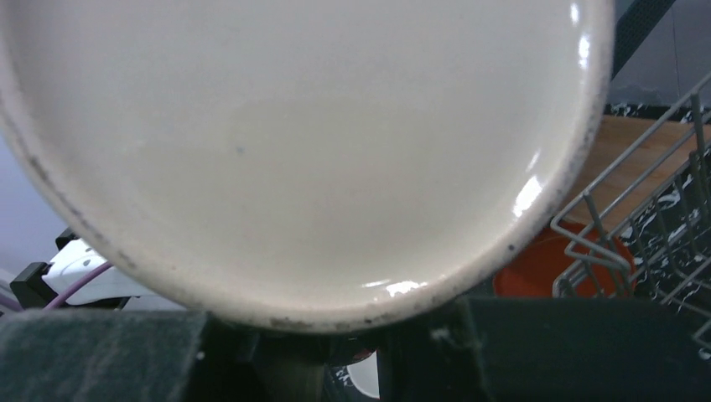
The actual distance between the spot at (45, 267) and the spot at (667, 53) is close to 85.9 cm.
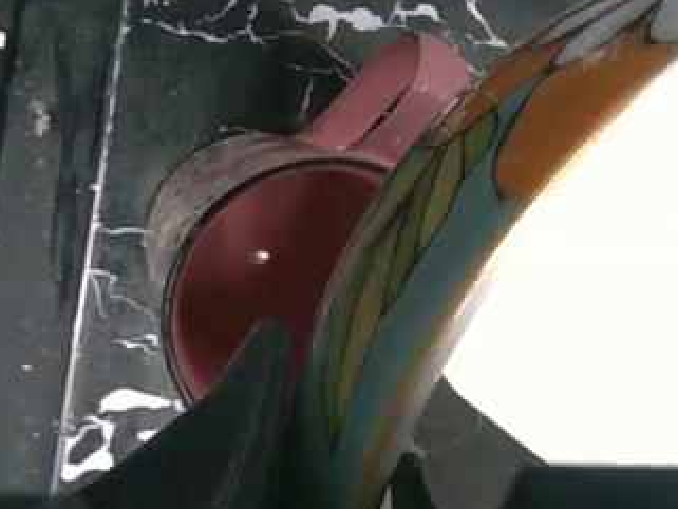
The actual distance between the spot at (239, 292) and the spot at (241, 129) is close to 12.2 cm.
